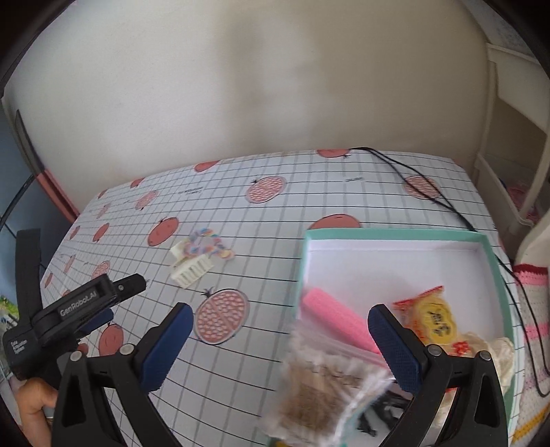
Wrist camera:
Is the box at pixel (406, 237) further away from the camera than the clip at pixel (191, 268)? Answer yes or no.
No
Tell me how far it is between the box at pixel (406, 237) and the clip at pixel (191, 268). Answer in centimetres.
Just about 25.2 cm.
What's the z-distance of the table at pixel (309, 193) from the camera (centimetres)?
Around 31.4 cm.
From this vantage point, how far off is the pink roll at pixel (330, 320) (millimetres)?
That's 168 mm.
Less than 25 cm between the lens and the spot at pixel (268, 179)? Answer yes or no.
No
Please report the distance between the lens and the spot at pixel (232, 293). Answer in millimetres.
Roughly 236 mm.
